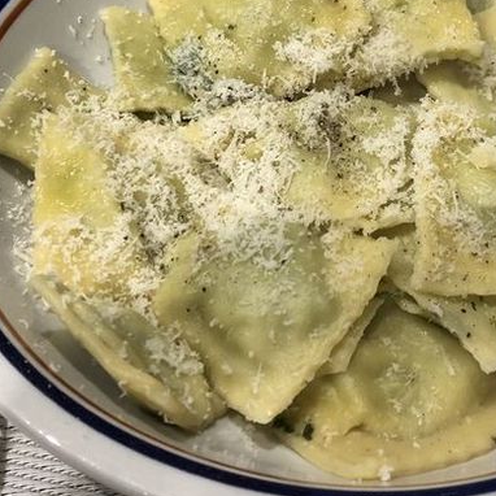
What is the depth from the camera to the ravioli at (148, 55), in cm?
31.2
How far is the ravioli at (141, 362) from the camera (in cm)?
23.9
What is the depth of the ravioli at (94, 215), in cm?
26.8
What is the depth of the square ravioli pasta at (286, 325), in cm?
26.0
